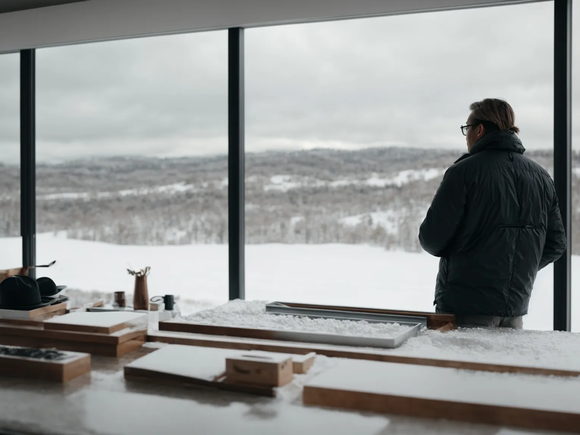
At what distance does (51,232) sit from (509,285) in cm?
381

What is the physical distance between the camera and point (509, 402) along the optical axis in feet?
3.88

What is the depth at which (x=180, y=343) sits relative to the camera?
5.91ft

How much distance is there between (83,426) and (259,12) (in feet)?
11.1

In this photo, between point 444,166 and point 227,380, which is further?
point 444,166

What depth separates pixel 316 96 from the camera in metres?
4.08

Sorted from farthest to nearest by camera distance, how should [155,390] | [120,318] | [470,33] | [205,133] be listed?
1. [205,133]
2. [470,33]
3. [120,318]
4. [155,390]

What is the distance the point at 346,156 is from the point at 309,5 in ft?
3.30

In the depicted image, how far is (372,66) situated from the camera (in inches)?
154

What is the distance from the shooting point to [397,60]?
12.6 ft

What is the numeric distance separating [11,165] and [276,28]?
2.60 metres

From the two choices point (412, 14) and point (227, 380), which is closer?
point (227, 380)

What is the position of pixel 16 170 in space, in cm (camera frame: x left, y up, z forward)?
(232, 40, 502)

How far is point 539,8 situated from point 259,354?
296 cm

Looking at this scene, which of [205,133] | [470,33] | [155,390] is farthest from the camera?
[205,133]

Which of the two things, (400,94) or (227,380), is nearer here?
(227,380)

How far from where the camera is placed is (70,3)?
4590 millimetres

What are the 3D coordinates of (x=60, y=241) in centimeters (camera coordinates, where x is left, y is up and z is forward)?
(191, -20, 493)

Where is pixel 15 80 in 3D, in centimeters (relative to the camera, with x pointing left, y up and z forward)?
(232, 116, 501)

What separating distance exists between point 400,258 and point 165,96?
211cm

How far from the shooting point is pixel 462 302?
2375mm

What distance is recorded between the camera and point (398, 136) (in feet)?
12.8

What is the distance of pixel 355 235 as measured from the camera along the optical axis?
13.3 feet
